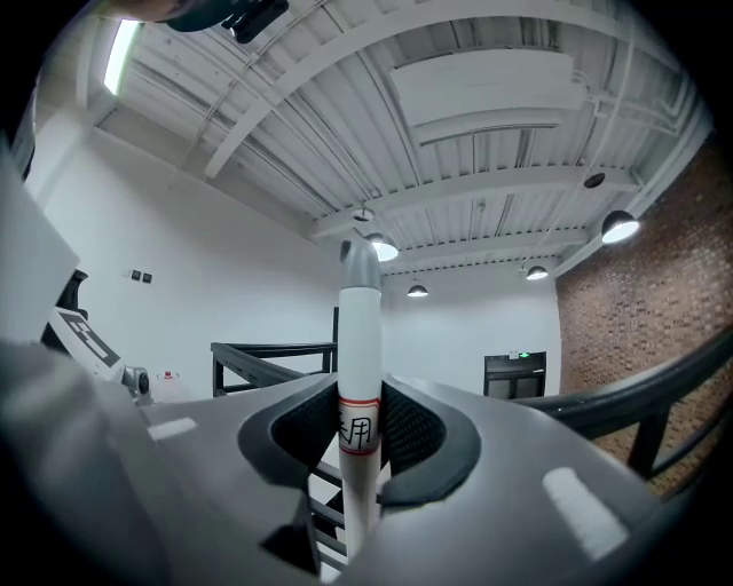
the spot at [394, 366] or the spot at [329, 321] farther away: spot at [394, 366]
range to the spot at [435, 212] (metres): 2.73
depth gap the spot at [298, 269] vs the spot at [270, 274] (metres): 0.46
the spot at [394, 366] → the spot at [414, 168] length (metres): 5.22
nearer item, the spot at [246, 373] vs the spot at [414, 168]: spot at [246, 373]
real distance the spot at [298, 269] to the spot at [270, 274] (metres): 0.53
